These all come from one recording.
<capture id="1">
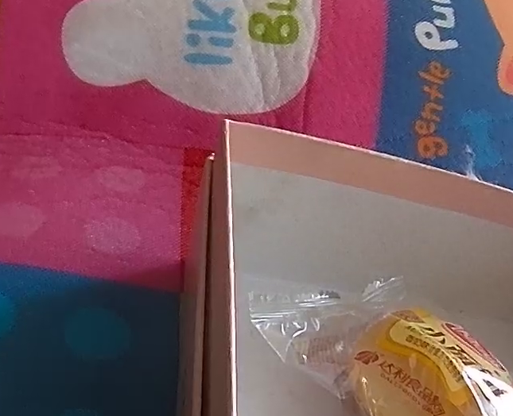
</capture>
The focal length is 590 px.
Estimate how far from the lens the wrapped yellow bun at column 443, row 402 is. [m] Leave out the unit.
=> 0.166
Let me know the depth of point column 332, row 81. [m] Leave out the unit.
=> 0.305
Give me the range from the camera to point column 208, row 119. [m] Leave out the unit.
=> 0.296
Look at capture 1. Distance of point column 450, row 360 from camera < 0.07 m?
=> Nope
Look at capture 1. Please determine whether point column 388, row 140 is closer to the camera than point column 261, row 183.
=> Nope
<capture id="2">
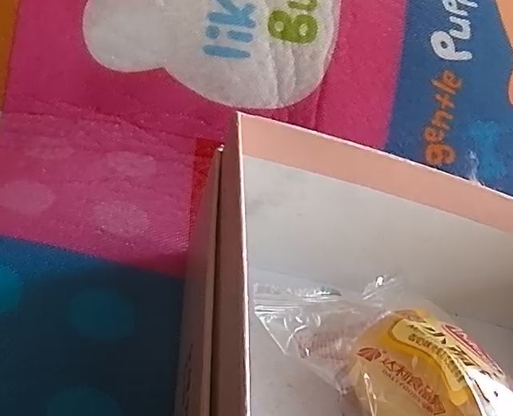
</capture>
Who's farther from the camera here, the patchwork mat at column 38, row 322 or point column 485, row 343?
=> point column 485, row 343
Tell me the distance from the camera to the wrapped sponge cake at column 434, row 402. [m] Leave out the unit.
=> 0.169
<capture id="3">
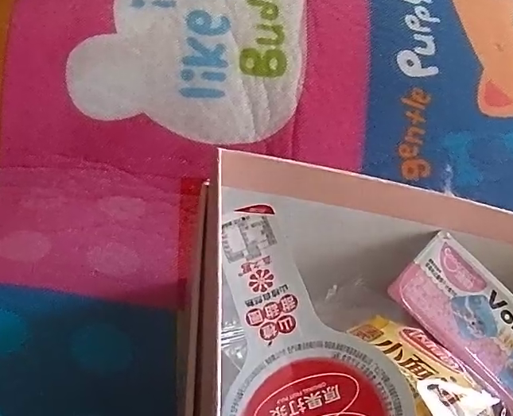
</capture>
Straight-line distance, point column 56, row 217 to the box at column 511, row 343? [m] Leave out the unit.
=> 0.211
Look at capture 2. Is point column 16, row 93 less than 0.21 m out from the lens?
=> Nope
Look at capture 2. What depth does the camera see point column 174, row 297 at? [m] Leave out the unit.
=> 0.211
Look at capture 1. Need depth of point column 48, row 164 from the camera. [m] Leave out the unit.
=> 0.266
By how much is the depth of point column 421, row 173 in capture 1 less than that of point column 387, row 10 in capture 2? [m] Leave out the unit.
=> 0.108
